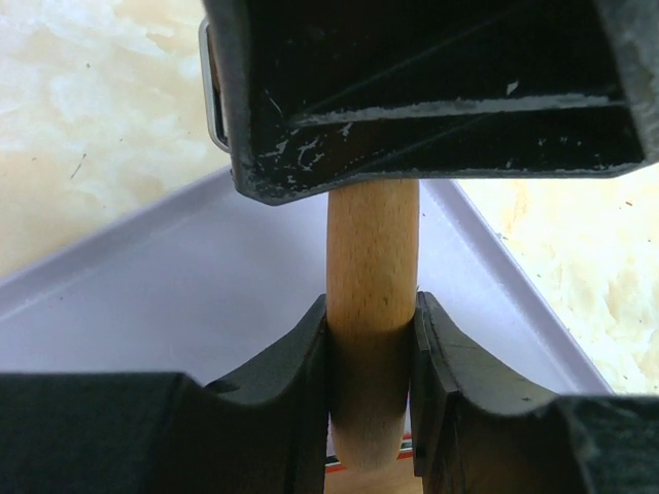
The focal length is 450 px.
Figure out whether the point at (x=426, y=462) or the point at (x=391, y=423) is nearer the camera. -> For the point at (x=391, y=423) versus the point at (x=426, y=462), closer to the camera is the point at (x=426, y=462).
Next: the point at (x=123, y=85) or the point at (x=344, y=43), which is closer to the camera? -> Between the point at (x=123, y=85) and the point at (x=344, y=43), the lens is nearest to the point at (x=344, y=43).
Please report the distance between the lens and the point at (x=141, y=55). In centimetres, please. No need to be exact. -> The camera is separated from the point at (x=141, y=55) by 22 cm.
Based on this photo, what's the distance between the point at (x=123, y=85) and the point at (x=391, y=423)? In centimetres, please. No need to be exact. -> Measured in 3D, the distance from the point at (x=123, y=85) to the point at (x=391, y=423) is 19 cm.
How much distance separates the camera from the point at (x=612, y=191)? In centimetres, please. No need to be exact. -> The range from the camera to the point at (x=612, y=191) is 24 cm.
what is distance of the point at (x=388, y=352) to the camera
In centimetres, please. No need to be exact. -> The camera's distance to the point at (x=388, y=352) comes out to 11 cm.
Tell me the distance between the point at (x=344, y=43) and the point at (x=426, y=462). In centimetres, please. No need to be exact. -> In the real scene, the point at (x=344, y=43) and the point at (x=426, y=462) are separated by 8 cm, point to point.
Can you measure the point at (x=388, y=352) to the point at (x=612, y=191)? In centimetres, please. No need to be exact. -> The real-world distance between the point at (x=388, y=352) and the point at (x=612, y=191) is approximately 20 cm.
